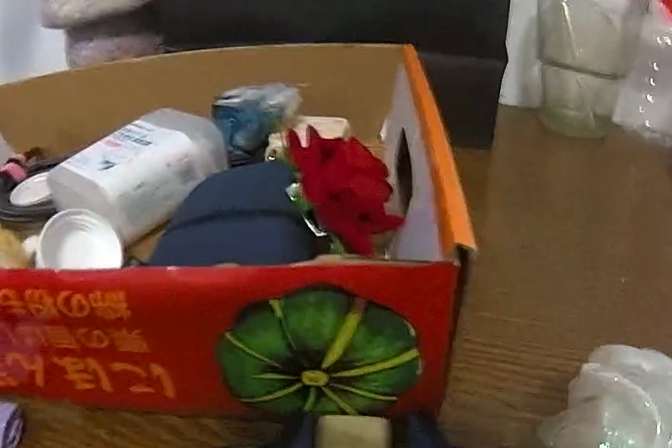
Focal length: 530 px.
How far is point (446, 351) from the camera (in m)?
0.147
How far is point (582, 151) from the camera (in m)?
0.360
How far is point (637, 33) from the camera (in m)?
0.337
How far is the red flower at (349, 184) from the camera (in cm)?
21.2
